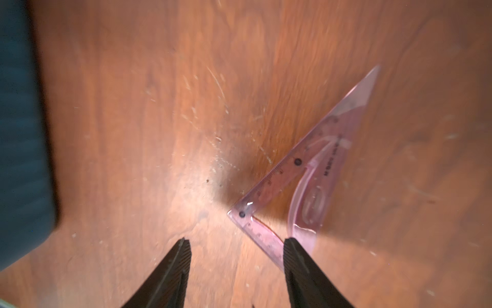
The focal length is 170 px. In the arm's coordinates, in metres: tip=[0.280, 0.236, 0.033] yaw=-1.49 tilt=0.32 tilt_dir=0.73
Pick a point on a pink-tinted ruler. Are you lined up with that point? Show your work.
Pink-tinted ruler: at (315, 159)
Going straight down, the gripper lands at: (247, 223)
Offset right in the image ≈ 0.039 m
Offset up in the image ≈ 0.044 m
Image right, in the arm's axes = (cos(yaw), sin(yaw)) = (cos(-1.49), sin(-1.49)) = (0.081, -0.997)
Image up, in the arm's axes = (-sin(yaw), cos(yaw)) = (0.997, 0.081)
Move = offset right × image right + offset up × image up = 0.039 × (0.081, -0.997) + 0.044 × (0.997, 0.081) = (0.047, -0.035) m
Goal = tip + move = (0.280, 0.236) + (0.047, -0.035) = (0.327, 0.201) m
Distance to move = √(0.047² + (-0.035)²) = 0.059 m
Lined up (within 0.02 m)? 0.059 ≥ 0.02, so no
